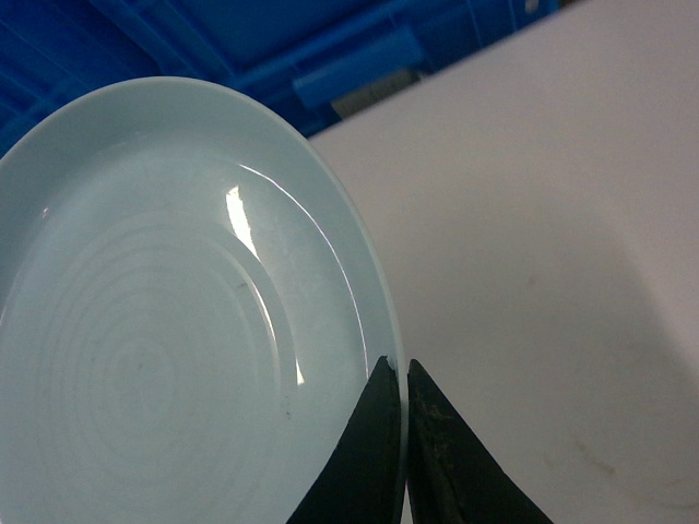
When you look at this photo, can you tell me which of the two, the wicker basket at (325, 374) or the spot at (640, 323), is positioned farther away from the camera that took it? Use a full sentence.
The camera can't see the wicker basket from here.
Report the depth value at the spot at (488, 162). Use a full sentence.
The camera depth at the spot at (488, 162) is 27.9 cm.
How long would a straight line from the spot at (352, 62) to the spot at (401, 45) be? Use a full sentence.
The straight-line distance between the spot at (352, 62) and the spot at (401, 45) is 3.9 cm.
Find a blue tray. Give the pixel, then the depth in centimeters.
(339, 44), 32.7 cm
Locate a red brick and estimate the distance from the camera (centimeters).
I can't spot any red brick.
